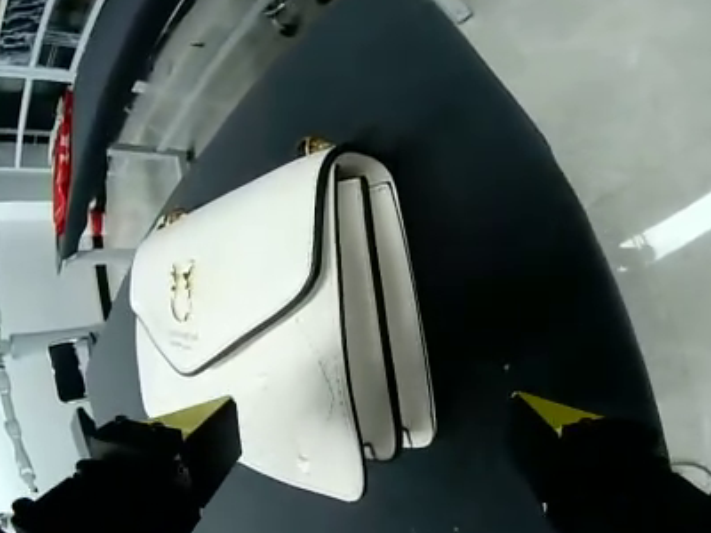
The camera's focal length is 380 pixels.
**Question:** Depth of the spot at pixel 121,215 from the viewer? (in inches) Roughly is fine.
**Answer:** Estimated at 110 in.

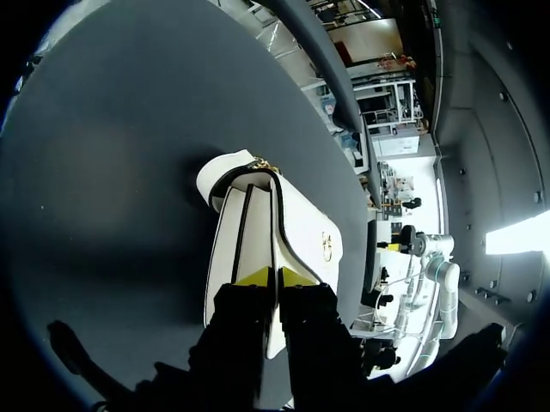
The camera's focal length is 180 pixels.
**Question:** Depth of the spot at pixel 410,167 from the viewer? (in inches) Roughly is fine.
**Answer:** Estimated at 172 in.

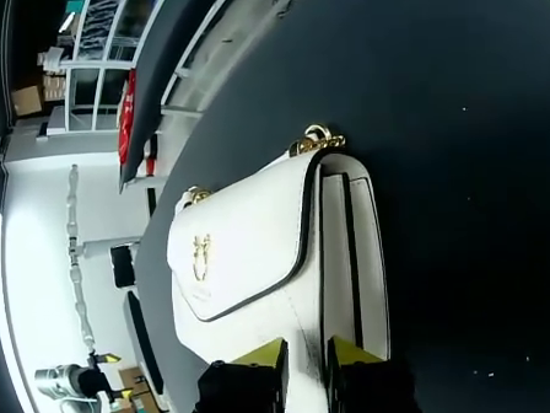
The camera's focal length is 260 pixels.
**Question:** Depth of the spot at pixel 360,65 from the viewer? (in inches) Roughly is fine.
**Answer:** Estimated at 6 in.

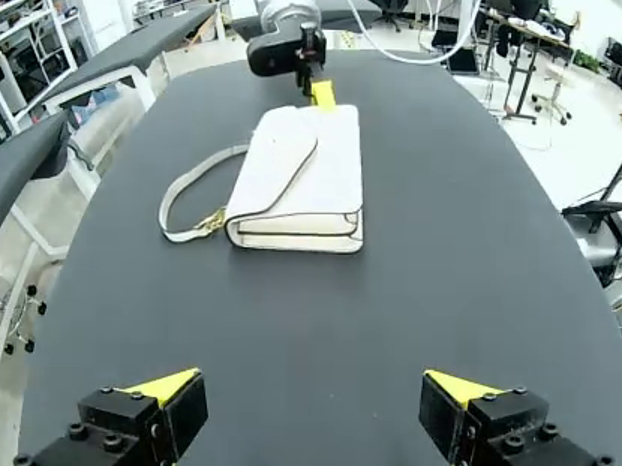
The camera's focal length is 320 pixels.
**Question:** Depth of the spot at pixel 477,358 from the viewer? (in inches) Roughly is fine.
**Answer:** Estimated at 9 in.

